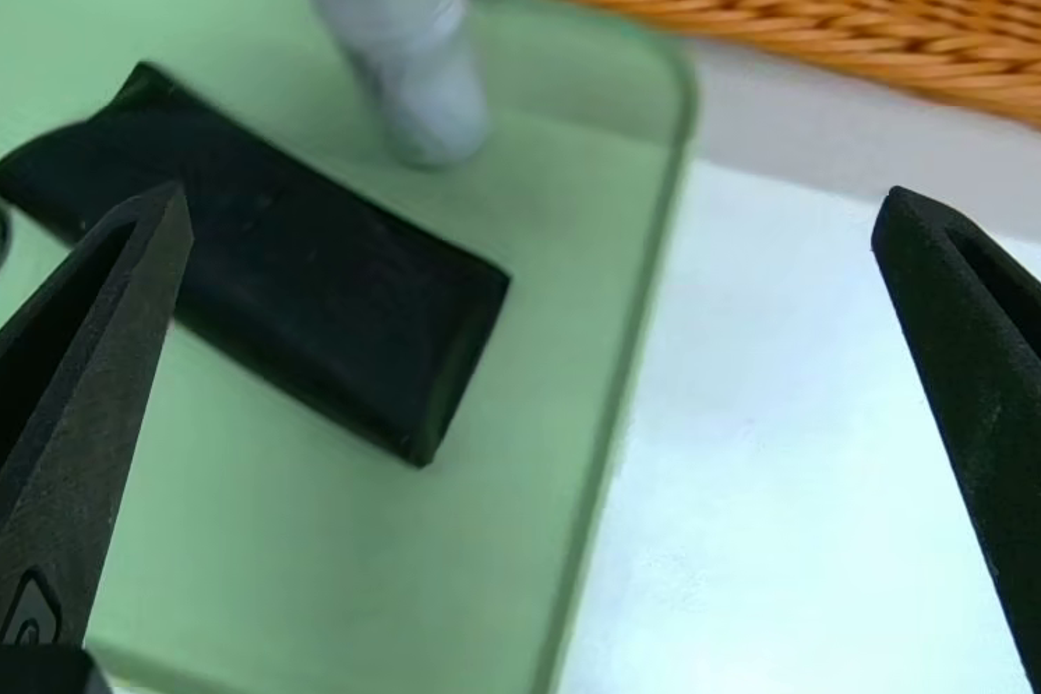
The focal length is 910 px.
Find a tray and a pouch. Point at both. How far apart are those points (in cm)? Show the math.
Tray: pixel (331, 573), depth ≈ 30.6 cm
Pouch: pixel (275, 267), depth ≈ 29.3 cm
Offset across the image ≈ 10.5 cm
Depth offset = 30.6 - 29.3 = 1.3 cm
Distance = √(offset across the image² + depth offset²) = √(10.5² + 1.3²) = 10.6 cm
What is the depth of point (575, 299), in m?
0.32
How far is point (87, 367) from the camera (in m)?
0.09
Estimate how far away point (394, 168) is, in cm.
33.2
